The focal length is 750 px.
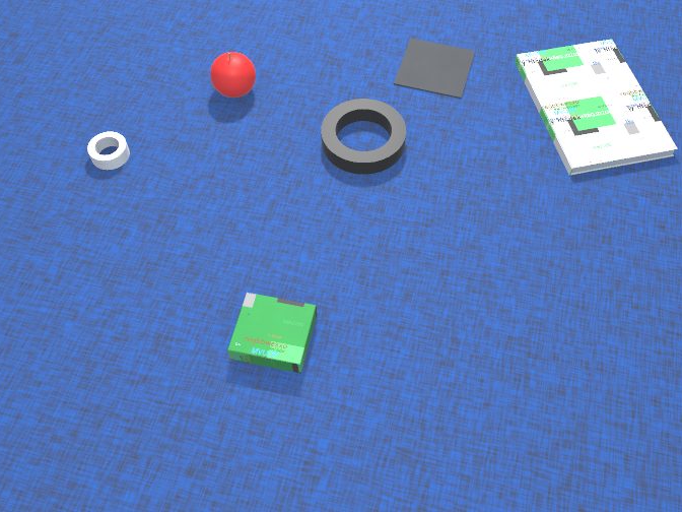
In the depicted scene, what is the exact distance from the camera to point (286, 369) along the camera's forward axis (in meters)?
0.844

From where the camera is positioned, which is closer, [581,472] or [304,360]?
[581,472]

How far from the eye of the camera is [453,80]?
108.6 centimetres

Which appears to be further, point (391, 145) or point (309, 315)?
point (391, 145)

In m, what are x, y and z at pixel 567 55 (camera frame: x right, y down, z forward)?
(0.332, -0.294, 1.093)

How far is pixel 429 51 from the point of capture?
1.120m

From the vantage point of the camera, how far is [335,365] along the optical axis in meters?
0.851

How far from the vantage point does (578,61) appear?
108.6 cm

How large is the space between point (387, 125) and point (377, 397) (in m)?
0.392

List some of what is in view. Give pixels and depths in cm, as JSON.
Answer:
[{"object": "tile", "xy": [434, 68], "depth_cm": 110.0}, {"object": "book", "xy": [594, 107], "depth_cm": 103.7}, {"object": "box", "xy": [273, 332], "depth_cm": 84.5}]

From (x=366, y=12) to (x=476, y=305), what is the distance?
53.5 cm

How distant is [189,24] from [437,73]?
392 millimetres

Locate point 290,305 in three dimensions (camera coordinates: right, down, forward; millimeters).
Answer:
(-58, 57, 864)

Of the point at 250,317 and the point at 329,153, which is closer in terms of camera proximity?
the point at 250,317

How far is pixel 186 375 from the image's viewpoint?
847 millimetres

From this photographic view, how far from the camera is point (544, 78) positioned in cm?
106.8

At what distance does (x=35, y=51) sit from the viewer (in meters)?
1.133

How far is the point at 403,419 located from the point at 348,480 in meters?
0.089
